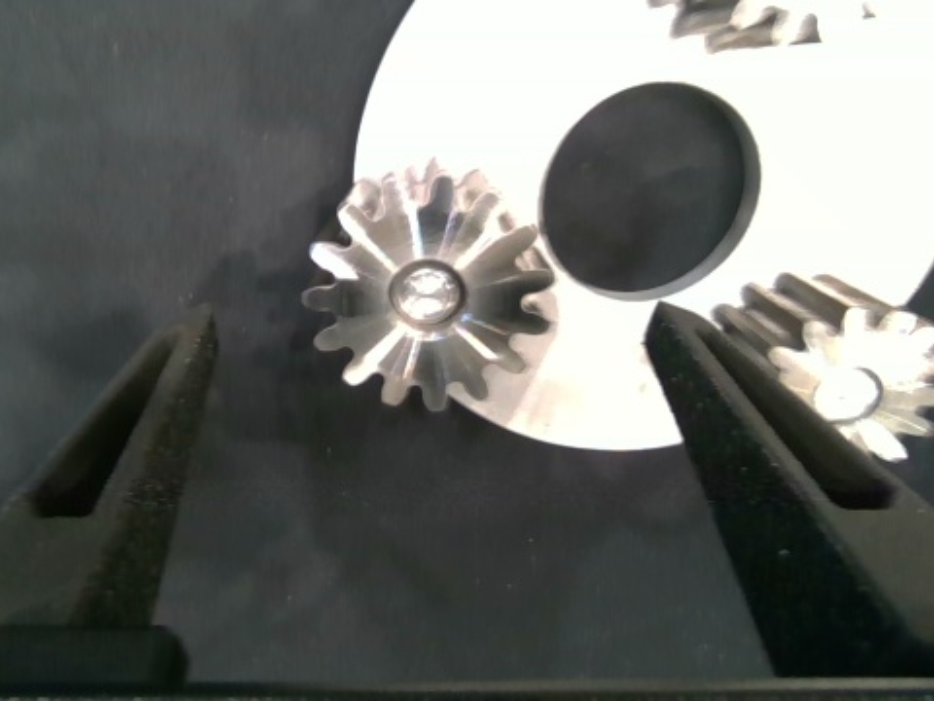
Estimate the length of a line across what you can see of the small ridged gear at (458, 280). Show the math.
Actual span ~ 4.6 cm
Endpoints: (332, 312), (541, 260)
Span in pixels = sqrt((541 - 332)**2 + (312 - 260)**2) = 215 px
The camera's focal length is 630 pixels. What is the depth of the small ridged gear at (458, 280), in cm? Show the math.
Depth = focal length * actual span / span in pixels = 630 * 4.6 / 215 = 13.5 cm
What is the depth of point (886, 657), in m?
0.066
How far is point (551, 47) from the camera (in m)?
0.135
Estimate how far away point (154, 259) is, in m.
0.172
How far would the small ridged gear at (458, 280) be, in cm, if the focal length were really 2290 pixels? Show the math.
Depth = focal length * actual span / span in pixels = 2290 * 4.6 / 215 = 49.0 cm
